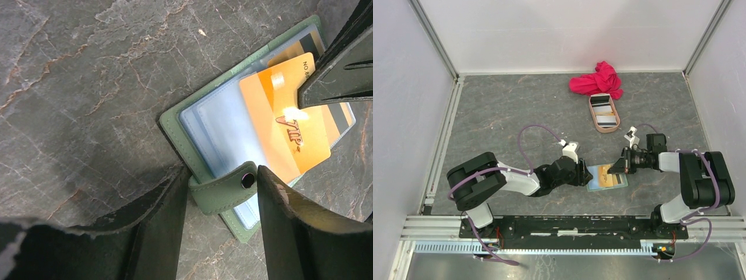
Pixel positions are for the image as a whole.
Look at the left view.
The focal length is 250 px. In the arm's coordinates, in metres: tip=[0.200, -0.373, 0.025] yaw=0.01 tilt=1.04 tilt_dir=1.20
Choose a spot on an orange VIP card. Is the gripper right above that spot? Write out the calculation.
Orange VIP card: at (279, 137)
Spot straight below the gripper: (221, 172)
Error right in the picture ≈ 0.052 m
Error up in the picture ≈ 0.022 m
Picture right, in the arm's axes = (cos(yaw), sin(yaw)) = (cos(0.01), sin(0.01)) = (1.000, 0.010)
Picture up, in the arm's axes = (-sin(yaw), cos(yaw)) = (-0.010, 1.000)
Move = error right * picture right + error up * picture up = 0.052 * (1.000, 0.010) + 0.022 * (-0.010, 1.000) = (0.052, 0.023) m
Goal = tip + move = (0.200, -0.373) + (0.052, 0.023) = (0.252, -0.350) m
Distance to move = sqrt(0.052^2 + 0.023^2) = 0.057 m
Lined up (within 0.02 m)? 0.057 >= 0.02, so no
